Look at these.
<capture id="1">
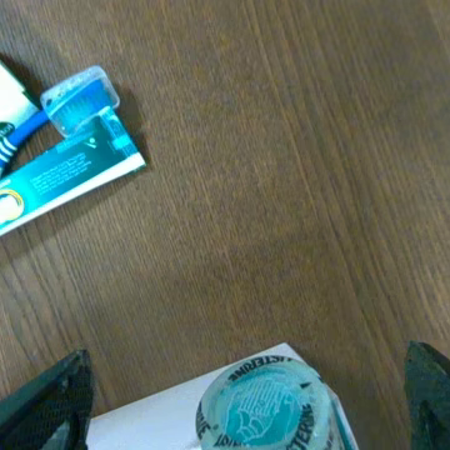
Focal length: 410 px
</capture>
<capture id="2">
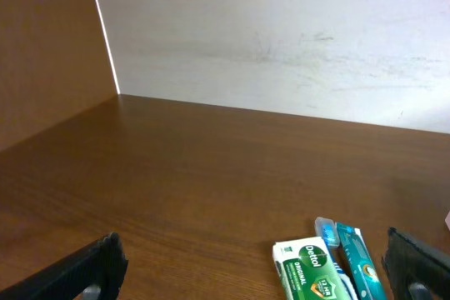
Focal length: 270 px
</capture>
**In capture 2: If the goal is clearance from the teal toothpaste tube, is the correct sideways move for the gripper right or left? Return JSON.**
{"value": "left"}

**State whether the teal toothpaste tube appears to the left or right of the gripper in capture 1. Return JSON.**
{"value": "left"}

